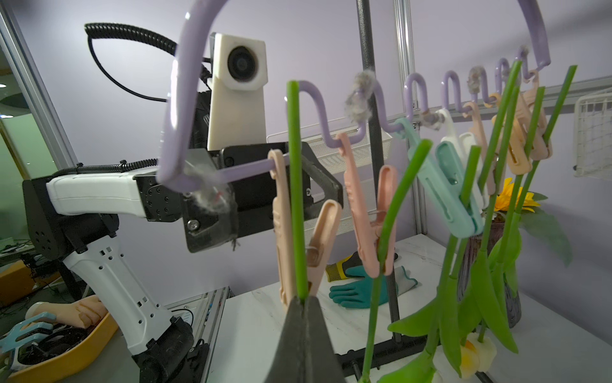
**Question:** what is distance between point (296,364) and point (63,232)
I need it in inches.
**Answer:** 18.0 in

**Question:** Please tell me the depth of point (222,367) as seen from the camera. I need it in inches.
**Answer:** 18.6 in

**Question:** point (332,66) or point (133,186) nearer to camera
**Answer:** point (133,186)

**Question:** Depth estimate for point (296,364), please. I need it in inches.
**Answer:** 2.4 in

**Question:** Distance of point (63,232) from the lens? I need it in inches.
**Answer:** 13.1 in

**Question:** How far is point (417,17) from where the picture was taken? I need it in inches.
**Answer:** 24.1 in

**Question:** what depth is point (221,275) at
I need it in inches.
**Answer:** 28.8 in

